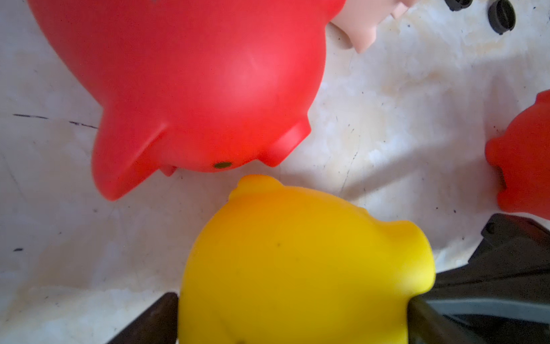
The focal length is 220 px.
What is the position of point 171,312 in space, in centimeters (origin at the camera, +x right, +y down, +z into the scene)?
(-4.0, 5.1, 8.9)

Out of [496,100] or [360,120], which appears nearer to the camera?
[360,120]

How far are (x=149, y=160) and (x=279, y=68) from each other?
0.053 metres

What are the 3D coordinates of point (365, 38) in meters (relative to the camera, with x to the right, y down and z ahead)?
(0.064, -0.088, 0.158)

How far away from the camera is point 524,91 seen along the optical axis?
253 mm

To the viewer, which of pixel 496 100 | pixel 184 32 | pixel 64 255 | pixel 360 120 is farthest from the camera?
pixel 496 100

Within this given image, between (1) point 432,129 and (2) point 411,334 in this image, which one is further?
(1) point 432,129

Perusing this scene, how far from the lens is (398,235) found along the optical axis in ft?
0.276

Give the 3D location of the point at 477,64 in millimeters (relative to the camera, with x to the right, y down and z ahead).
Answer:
(219, -108, 233)

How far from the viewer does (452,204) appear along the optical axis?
0.692 feet

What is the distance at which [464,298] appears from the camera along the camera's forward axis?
104 mm

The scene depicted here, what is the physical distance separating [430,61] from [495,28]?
4.26 inches

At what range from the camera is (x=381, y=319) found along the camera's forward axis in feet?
0.233

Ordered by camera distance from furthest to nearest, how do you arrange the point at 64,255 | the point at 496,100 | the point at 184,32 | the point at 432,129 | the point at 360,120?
the point at 496,100 > the point at 432,129 > the point at 360,120 > the point at 64,255 > the point at 184,32

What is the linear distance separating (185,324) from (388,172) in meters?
0.181

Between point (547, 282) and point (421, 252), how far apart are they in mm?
83

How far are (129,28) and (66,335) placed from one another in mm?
156

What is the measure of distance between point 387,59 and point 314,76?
0.509 feet

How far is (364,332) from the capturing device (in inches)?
2.74

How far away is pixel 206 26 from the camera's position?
63 mm

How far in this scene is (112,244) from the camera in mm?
136

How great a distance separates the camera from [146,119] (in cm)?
7.0

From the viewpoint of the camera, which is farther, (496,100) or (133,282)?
(496,100)
